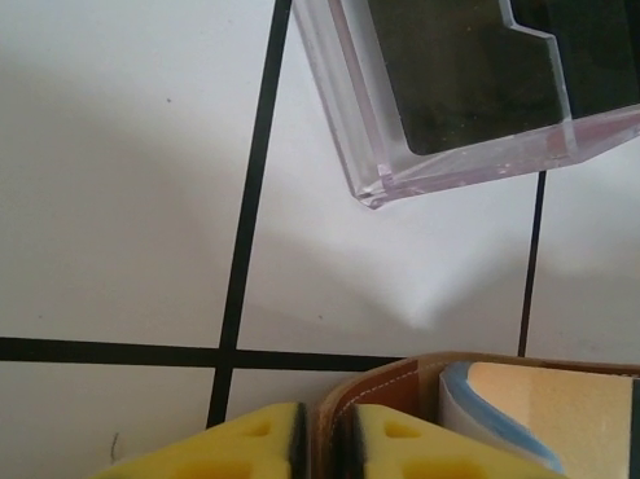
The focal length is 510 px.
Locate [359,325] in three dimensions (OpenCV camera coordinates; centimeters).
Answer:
(1.0, 2.1, 12.5)

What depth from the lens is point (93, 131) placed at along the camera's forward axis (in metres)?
0.09

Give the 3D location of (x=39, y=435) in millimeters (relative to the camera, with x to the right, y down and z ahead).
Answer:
(-48, 34, 88)

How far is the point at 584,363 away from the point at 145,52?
0.16 meters

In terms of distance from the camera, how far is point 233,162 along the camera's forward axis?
4.19 inches

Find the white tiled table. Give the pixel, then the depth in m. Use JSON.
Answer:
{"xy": [65, 187], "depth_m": 0.089}

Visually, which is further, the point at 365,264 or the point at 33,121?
the point at 365,264

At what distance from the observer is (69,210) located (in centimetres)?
9.0

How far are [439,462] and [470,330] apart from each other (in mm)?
82

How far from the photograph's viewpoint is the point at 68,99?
89 mm

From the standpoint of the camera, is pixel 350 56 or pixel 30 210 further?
pixel 350 56

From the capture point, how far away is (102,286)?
0.305 feet

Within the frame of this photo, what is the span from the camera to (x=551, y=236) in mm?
168

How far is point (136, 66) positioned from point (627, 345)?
199mm

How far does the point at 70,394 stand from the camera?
0.09m

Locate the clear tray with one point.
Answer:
(454, 168)

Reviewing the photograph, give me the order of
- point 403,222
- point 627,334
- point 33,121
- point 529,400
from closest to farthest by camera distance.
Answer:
point 33,121
point 529,400
point 403,222
point 627,334

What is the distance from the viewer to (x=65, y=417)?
90 mm
